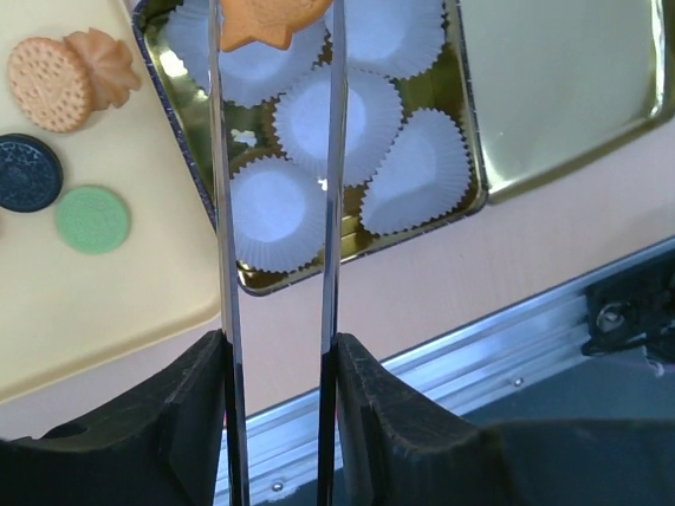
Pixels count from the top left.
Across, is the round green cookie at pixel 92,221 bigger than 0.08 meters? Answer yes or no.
No
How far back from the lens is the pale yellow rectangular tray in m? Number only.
0.312
